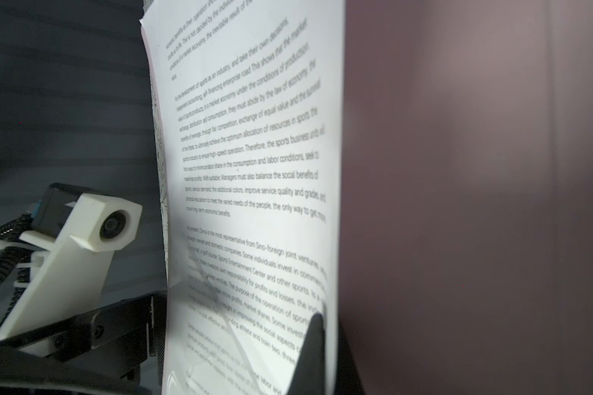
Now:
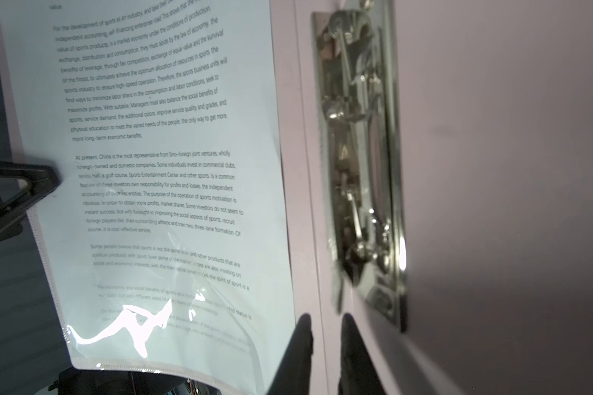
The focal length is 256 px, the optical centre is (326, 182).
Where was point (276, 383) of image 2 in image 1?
on the gripper
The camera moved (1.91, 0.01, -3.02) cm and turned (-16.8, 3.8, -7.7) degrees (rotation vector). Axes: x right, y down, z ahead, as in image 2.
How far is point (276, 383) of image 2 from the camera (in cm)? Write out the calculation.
In image 1: it moves with the camera, so can't triangulate
Estimated depth ≈ 6.3 cm
